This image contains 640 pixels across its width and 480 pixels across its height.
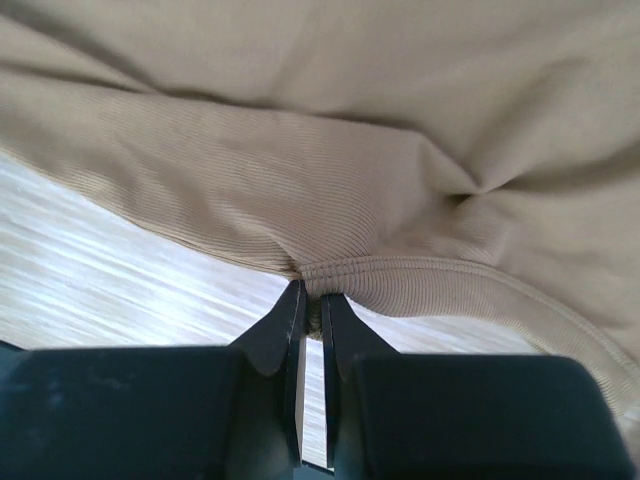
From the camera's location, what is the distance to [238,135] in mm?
179

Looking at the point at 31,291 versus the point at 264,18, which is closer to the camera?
the point at 264,18

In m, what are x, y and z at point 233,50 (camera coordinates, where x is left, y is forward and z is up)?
(0.040, 0.175, 0.085)

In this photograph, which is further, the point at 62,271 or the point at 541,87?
the point at 62,271

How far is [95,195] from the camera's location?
17.1 cm

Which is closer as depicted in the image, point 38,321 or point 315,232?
point 315,232

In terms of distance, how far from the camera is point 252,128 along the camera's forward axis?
179 millimetres

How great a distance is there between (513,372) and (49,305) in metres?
0.339

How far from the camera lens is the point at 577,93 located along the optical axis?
0.505ft

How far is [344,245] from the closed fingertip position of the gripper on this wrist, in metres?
0.020

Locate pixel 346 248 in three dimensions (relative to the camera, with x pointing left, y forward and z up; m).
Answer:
(-0.010, 0.154, -0.004)

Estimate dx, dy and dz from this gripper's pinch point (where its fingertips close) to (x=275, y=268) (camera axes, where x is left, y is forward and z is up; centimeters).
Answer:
(1.6, 1.0, 0.6)

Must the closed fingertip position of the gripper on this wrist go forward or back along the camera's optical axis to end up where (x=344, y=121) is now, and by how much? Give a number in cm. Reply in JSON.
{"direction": "forward", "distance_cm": 2.5}

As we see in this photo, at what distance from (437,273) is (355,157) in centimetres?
6.0

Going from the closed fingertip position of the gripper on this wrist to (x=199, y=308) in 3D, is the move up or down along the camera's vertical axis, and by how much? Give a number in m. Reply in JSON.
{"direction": "down", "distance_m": 0.028}

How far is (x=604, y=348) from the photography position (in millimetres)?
197

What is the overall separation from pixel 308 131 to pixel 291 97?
0.019 meters

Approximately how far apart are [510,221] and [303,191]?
0.305 ft

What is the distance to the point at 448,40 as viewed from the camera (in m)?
0.155

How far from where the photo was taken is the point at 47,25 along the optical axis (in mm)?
181

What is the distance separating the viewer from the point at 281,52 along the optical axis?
0.561 feet

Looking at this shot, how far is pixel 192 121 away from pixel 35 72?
0.081m

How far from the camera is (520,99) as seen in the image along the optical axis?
0.524 ft

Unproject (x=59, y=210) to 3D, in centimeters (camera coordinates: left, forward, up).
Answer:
(16.5, 24.4, 1.8)

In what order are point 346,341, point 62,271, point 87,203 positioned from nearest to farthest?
point 346,341 < point 87,203 < point 62,271

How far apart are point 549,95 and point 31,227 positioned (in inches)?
11.96

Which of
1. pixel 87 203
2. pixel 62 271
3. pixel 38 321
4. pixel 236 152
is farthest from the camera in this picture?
pixel 38 321
